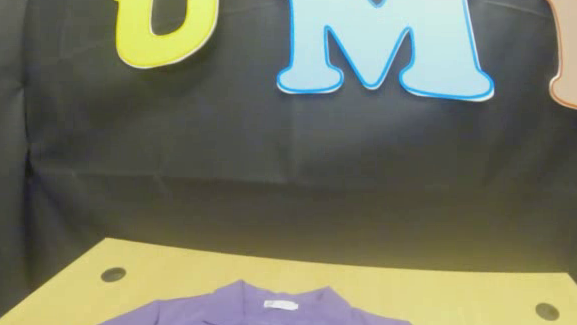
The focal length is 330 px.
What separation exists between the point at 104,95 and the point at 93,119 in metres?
0.074

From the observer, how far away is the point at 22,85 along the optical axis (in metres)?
0.723

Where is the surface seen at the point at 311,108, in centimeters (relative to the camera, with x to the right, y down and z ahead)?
(3.9, -10.4, 53.3)

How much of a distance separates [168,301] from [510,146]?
64.3 cm

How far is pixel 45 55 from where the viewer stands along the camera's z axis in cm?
66.8

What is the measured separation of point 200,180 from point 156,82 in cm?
25.0

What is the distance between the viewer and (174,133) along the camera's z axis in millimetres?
613

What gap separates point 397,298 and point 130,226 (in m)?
0.620

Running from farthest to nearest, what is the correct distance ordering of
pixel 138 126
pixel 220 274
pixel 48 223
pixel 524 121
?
1. pixel 48 223
2. pixel 138 126
3. pixel 220 274
4. pixel 524 121

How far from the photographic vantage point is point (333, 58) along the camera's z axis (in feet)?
1.671

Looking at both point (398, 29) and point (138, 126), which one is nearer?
point (398, 29)

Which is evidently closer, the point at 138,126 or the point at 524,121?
the point at 524,121

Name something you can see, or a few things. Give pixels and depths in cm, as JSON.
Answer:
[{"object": "black cloth wall", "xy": [326, 187], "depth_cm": 55.1}]

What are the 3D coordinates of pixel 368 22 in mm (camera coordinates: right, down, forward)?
(132, -269, 478)

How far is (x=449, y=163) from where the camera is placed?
490 mm

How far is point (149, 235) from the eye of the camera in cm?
68.2

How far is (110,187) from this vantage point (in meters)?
0.689

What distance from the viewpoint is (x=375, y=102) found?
50.1cm
